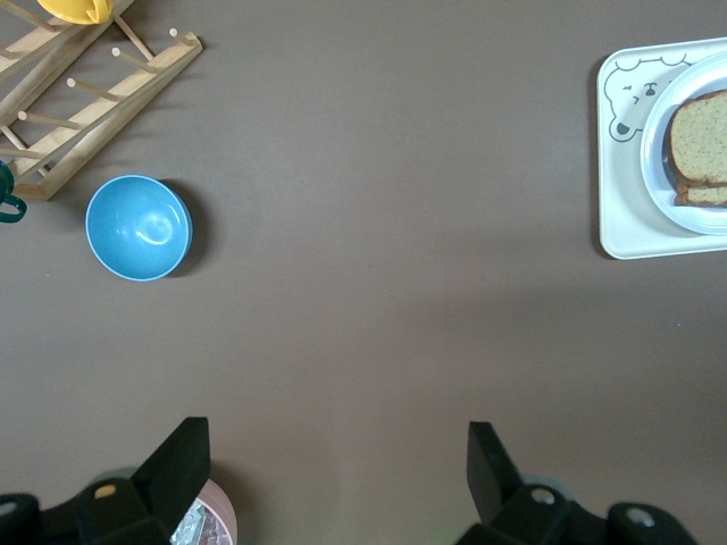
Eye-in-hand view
compared to the blue bowl at pixel column 138, row 218, the cream bear tray at pixel column 634, row 76 is more to the right in this shot.
Horizontal move in the image needed to bring the bread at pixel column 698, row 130 to the blue bowl at pixel column 138, row 218: left.
Considering only the image's vertical axis, the way the blue bowl at pixel column 138, row 218 lies from the cream bear tray at pixel column 634, row 76 is down.
Horizontal move in the image needed to bring the plate at pixel column 702, row 78 to the blue bowl at pixel column 138, row 218: left.
The bread is the target; the vertical direction the blue bowl at pixel column 138, row 218 needs to travel in the image is up.
The plate at pixel column 702, row 78 is the target; the vertical direction the blue bowl at pixel column 138, row 218 needs to travel in the image is up.
